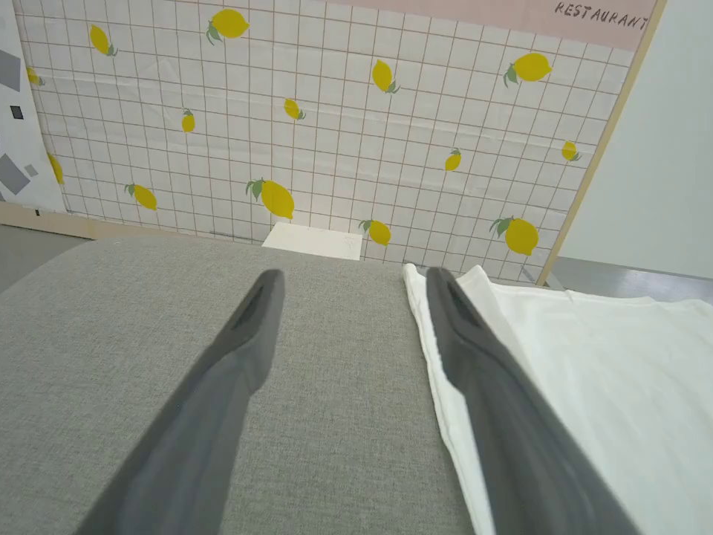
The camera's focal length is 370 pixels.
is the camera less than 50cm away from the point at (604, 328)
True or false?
true
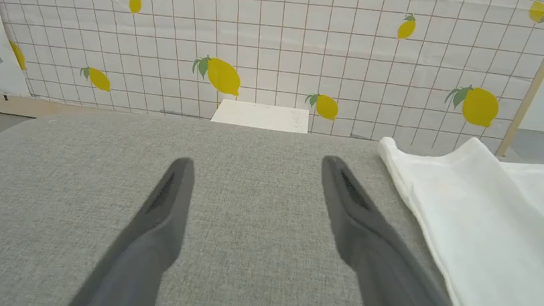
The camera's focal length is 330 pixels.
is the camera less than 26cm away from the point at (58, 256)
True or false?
true
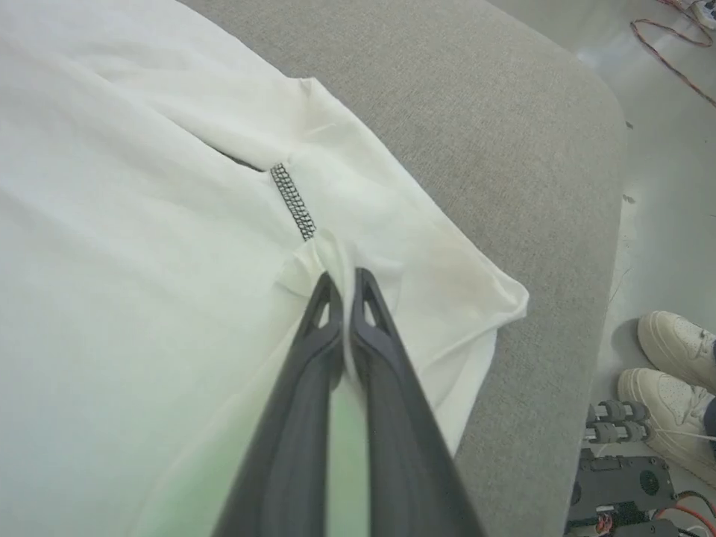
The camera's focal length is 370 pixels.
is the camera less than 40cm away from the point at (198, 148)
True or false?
true
